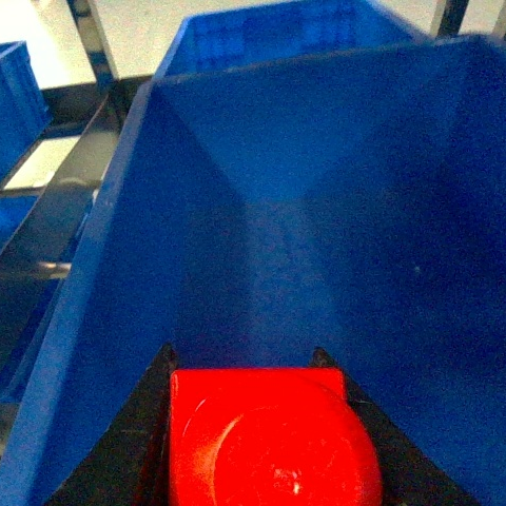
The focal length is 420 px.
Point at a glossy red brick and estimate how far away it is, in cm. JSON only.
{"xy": [265, 436], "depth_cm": 6.3}
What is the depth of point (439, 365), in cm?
34.7
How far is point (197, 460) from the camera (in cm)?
6.5
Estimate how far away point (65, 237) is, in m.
0.610
